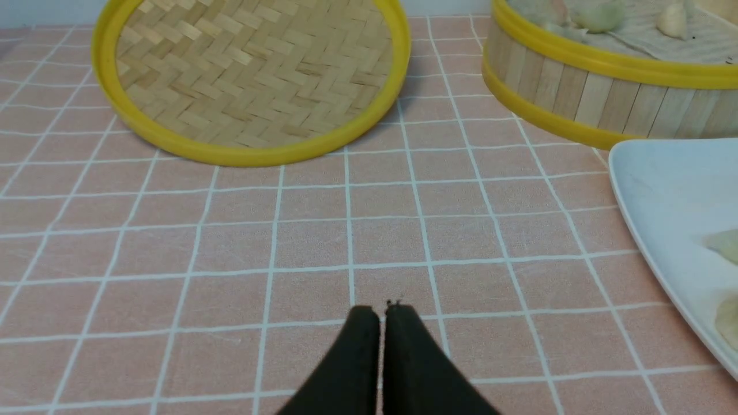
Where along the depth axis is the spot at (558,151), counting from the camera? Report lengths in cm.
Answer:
40.1
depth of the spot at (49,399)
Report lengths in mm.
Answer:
249
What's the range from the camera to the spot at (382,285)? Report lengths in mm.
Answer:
303
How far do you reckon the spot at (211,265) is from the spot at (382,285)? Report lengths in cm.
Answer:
10.4
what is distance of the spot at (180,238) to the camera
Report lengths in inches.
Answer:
13.0
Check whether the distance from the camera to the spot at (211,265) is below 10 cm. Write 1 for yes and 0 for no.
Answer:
0
